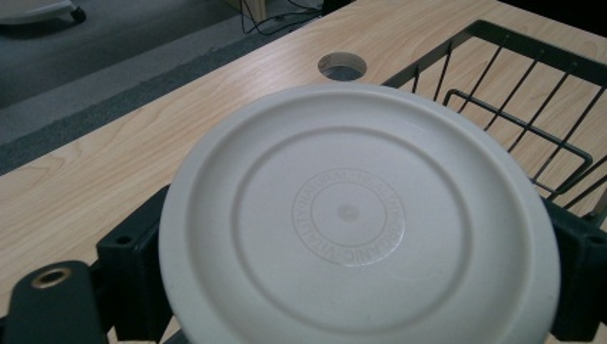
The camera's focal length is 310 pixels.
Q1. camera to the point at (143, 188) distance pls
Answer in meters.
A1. 0.225 m.

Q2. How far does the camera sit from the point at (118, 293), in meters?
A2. 0.067 m.

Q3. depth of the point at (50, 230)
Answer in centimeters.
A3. 20.6 cm.

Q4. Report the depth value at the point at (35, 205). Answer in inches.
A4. 8.6 in.

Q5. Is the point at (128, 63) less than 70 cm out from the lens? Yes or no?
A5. No.

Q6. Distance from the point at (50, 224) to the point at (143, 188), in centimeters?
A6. 6.2 cm.

